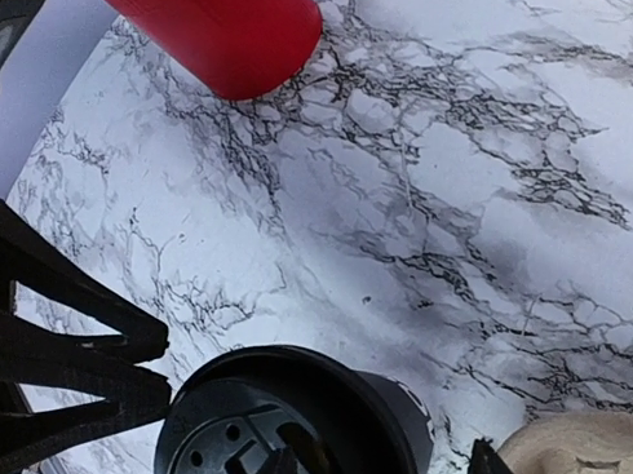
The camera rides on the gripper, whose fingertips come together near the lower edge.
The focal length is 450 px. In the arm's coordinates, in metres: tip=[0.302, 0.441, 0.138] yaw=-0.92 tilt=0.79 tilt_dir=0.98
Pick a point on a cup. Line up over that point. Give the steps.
Cup: pixel (357, 430)
Spot straight below the gripper: (401, 455)
Offset right in the image ≈ -0.011 m
Offset up in the image ≈ 0.007 m
Image right, in the arm's axes = (cos(yaw), sin(yaw)) = (cos(-0.92), sin(-0.92)) = (0.606, -0.796)
Image up, in the arm's axes = (-sin(yaw), cos(yaw)) = (0.796, 0.606)
Move = offset right × image right + offset up × image up = -0.011 × (0.606, -0.796) + 0.007 × (0.796, 0.606) = (-0.001, 0.013) m
Goal = tip + move = (0.302, 0.441) + (-0.001, 0.013) = (0.301, 0.454) m
Distance to move = √((-0.001)² + 0.013²) = 0.013 m
Lined up to begin with (within 0.02 m)? 0.013 < 0.02, so yes
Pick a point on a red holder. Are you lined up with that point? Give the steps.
Red holder: pixel (222, 1)
Spot straight below the gripper: (401, 455)
Offset right in the image ≈ -0.104 m
Offset up in the image ≈ 0.218 m
Image right, in the arm's axes = (cos(yaw), sin(yaw)) = (cos(-0.92), sin(-0.92)) = (0.606, -0.796)
Image up, in the arm's axes = (-sin(yaw), cos(yaw)) = (0.796, 0.606)
Move = offset right × image right + offset up × image up = -0.104 × (0.606, -0.796) + 0.218 × (0.796, 0.606) = (0.111, 0.215) m
Goal = tip + move = (0.302, 0.441) + (0.111, 0.215) = (0.413, 0.656) m
Distance to move = √(0.111² + 0.215²) = 0.242 m
Lined up (within 0.02 m)? 0.242 ≥ 0.02, so no
